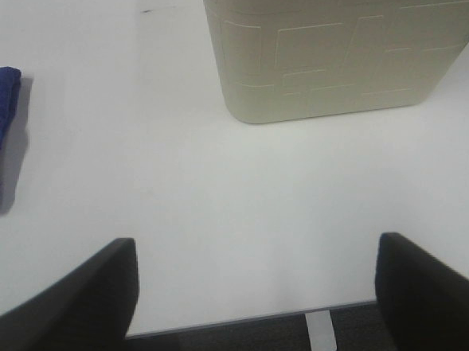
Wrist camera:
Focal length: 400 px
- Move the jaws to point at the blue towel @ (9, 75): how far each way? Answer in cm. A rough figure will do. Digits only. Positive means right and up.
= [-23, 1]
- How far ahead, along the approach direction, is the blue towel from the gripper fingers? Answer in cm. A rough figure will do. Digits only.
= 30
